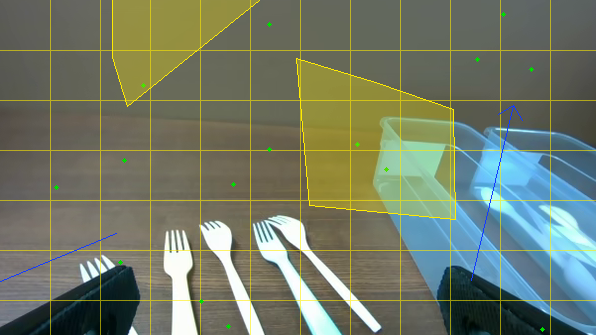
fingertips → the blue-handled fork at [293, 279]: 222 millimeters
